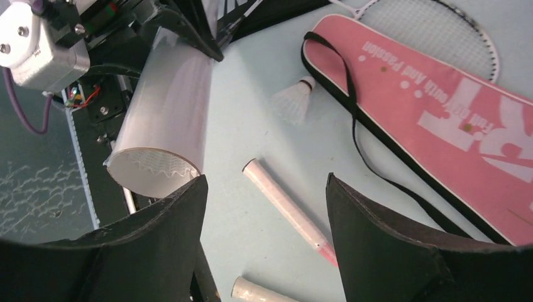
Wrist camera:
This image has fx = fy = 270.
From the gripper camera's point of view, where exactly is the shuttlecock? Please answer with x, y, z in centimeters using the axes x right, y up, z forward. (3.2, 7.6, 42.1)
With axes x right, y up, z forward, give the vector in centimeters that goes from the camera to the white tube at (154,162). (-8.9, -0.9, 21.0)
